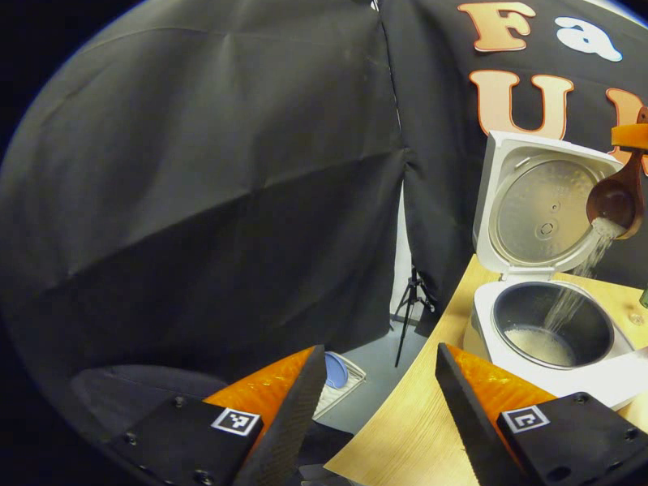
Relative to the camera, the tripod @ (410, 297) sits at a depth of 1212 millimetres.
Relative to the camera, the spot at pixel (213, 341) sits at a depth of 492 millimetres.
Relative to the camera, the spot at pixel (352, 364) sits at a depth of 1103 millimetres.
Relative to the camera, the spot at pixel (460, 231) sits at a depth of 923 millimetres.
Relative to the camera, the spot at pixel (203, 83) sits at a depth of 326 millimetres.
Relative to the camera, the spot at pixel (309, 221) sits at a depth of 639 millimetres.
